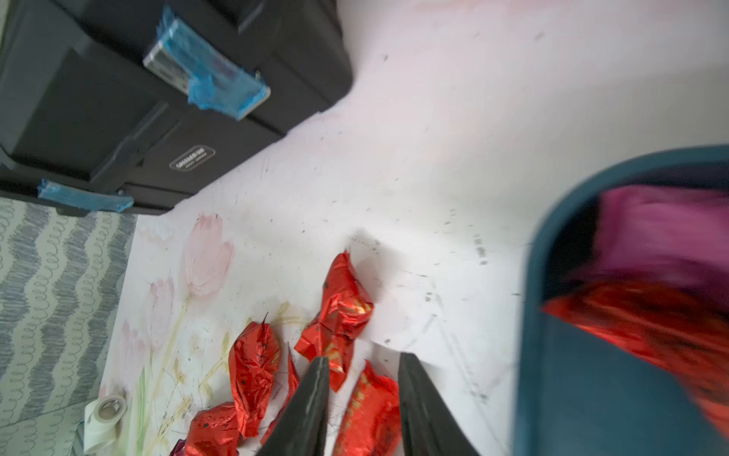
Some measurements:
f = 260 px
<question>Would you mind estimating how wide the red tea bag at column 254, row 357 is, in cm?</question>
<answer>It measures about 4.1 cm.</answer>
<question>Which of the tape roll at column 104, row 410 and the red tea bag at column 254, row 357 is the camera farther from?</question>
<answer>The tape roll is further.</answer>
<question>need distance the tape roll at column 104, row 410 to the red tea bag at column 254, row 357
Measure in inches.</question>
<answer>Around 13.9 in, point to point.</answer>
